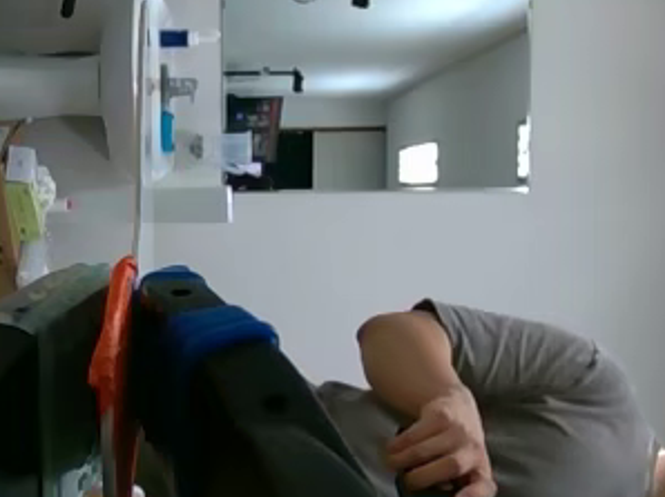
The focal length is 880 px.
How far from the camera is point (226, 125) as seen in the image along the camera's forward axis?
2557mm

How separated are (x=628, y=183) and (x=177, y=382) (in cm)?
258.8

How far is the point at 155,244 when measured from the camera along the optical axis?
2.437 metres

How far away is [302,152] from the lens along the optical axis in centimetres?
265.7

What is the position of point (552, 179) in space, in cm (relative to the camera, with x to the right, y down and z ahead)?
(60.1, -19.1, 253.1)

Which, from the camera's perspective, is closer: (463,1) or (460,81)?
(463,1)

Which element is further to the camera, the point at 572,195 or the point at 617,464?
the point at 572,195

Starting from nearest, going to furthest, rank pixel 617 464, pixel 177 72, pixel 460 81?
pixel 617 464, pixel 177 72, pixel 460 81

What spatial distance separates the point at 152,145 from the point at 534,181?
106.2 cm

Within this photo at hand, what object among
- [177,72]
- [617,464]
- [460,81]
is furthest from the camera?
[460,81]

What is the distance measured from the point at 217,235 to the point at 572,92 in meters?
1.054

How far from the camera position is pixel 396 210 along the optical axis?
251.0 centimetres

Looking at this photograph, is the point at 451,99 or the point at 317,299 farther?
the point at 451,99

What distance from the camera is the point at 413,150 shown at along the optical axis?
9.035 feet

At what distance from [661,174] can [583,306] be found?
0.419 m

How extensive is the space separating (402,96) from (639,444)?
1871mm

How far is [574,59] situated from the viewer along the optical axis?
2.503 m

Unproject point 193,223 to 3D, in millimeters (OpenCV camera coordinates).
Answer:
(-397, -69, 2448)

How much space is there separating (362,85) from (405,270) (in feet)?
2.014

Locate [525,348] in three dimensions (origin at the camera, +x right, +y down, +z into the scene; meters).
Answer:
(0.208, 0.110, 0.987)

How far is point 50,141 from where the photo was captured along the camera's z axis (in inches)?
87.90

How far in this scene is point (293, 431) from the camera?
0.279 ft

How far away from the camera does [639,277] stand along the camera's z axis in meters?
2.569
